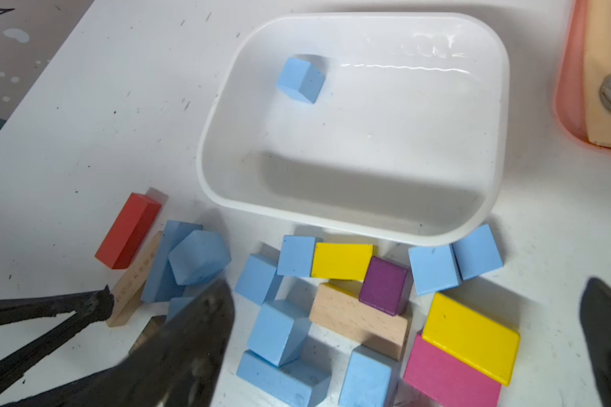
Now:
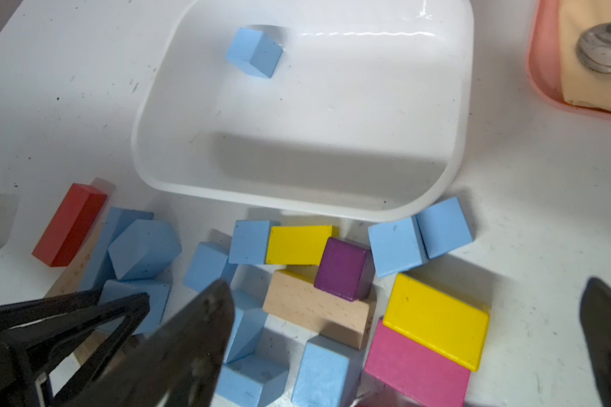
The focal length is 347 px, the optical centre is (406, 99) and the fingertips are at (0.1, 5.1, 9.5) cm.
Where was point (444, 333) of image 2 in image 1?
[478, 349]
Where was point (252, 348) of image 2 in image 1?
[298, 354]
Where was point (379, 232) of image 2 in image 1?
[418, 254]
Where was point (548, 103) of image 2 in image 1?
[573, 141]
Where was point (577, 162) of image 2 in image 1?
[600, 197]
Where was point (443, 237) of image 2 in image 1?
[475, 261]
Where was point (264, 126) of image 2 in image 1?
[307, 148]
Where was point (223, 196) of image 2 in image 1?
[271, 212]
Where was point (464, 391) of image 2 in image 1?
[494, 403]
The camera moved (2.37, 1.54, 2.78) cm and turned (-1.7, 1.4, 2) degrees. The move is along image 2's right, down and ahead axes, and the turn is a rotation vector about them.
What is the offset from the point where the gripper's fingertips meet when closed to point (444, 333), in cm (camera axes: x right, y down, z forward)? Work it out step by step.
Match in image 1: (478, 349)
Lens distortion: small
Without the rotation = (478, 349) rotated by (1.7, -1.4, -2) degrees = (476, 330)
Shift in x = 476 - 444 = 32 px
Pixels from centre = 476 - 406 = 70 px
Depth = (focal length * move right - pixels from centre * move ahead) / shift = (347 * 2.37 - 70 * 2.78) / 32 = (822.39 - 194.6) / 32 = 627.79 / 32 = 19.6 cm
Right of the camera ~ 2.2 cm
Down from the camera ~ 12.3 cm
Offset = (right, down, depth) - fingertips = (2.2, 12.3, 19.6) - (0.1, 5.1, 9.5) = (2.1, 7.2, 10.1) cm
Between the fingers? no
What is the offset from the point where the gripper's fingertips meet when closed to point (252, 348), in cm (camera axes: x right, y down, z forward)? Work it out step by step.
Match in image 1: (298, 354)
Lens distortion: small
Without the rotation = (298, 354) rotated by (1.7, -1.4, -2) degrees = (300, 344)
Shift in x = 300 - 252 = 48 px
Pixels from centre = 300 - 406 = -106 px
Depth = (focal length * move right - pixels from centre * move ahead) / shift = (347 * 2.37 - (-106) * 2.78) / 48 = (822.39 - (-294.68)) / 48 = 1117.07 / 48 = 23.3 cm
Right of the camera ~ -10.4 cm
Down from the camera ~ 15.6 cm
Offset = (right, down, depth) - fingertips = (-10.4, 15.6, 23.3) - (0.1, 5.1, 9.5) = (-10.5, 10.5, 13.8) cm
Between the fingers? no
